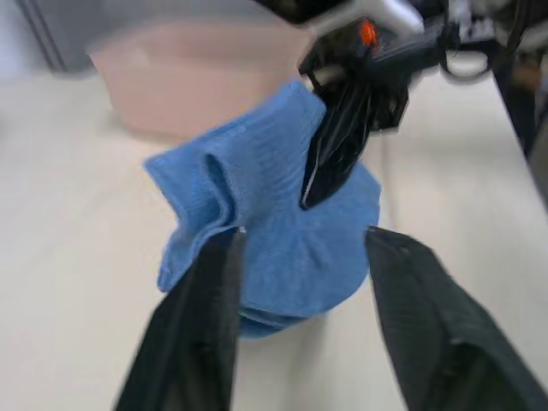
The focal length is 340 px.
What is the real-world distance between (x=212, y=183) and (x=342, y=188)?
0.287ft

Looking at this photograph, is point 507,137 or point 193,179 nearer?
point 193,179

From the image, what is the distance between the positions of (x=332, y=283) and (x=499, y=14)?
23.9 cm

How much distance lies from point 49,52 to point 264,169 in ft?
2.086

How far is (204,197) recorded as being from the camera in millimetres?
115

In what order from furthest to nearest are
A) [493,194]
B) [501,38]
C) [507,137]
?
[507,137]
[493,194]
[501,38]

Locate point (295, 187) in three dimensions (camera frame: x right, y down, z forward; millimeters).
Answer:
(11, -7, 161)

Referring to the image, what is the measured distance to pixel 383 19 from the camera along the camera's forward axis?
176mm

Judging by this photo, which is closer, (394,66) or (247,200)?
(247,200)

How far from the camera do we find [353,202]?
178mm

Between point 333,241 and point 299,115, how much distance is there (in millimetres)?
62

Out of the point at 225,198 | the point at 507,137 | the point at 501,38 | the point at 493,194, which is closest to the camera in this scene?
the point at 225,198

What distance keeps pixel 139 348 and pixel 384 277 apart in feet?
0.183

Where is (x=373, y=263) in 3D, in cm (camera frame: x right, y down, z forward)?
(2.7, 1.6, 9.0)

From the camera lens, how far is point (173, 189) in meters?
0.114

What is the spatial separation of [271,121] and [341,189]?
0.214ft

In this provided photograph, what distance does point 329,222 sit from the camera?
0.553 ft

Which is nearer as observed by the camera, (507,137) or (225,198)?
(225,198)

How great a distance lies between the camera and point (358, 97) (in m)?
0.175

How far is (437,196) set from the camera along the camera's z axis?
0.316 metres

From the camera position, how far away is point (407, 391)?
70 millimetres

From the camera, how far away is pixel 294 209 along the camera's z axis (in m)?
0.162

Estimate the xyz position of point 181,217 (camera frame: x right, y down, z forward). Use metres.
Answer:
(-0.031, 0.005, 0.114)
